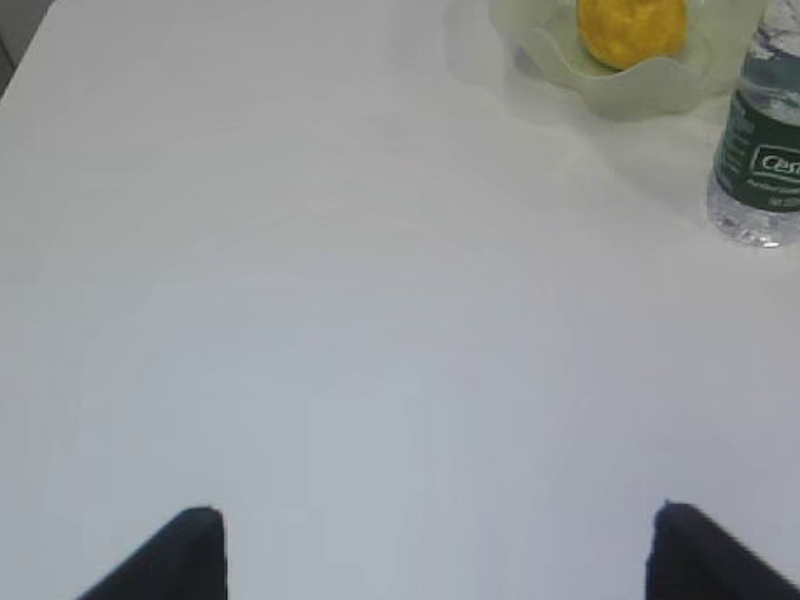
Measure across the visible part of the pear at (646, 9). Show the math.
Real size ≈ 6.5 cm
Edge pixels: (578, 9), (685, 9)
Size in the image = 685 - 578 = 107 px
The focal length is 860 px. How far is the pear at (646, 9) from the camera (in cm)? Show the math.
Depth = focal length * real size / size in the image = 860 * 6.5 / 107 = 52.2 cm
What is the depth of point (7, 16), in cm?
131.5
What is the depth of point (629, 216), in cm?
48.9
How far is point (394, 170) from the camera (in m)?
0.522
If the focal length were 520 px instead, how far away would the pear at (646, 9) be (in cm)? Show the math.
Depth = focal length * real size / size in the image = 520 * 6.5 / 107 = 31.6 cm
